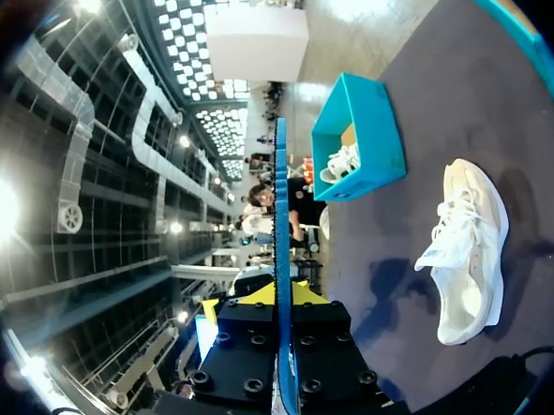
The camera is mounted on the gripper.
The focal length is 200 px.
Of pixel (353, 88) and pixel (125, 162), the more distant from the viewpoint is pixel (125, 162).
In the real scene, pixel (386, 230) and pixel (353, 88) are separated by 40 cm, point to point.
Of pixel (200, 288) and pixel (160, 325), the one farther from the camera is pixel (200, 288).
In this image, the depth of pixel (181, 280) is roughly 619 cm.
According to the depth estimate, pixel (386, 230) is 49 cm from the camera.
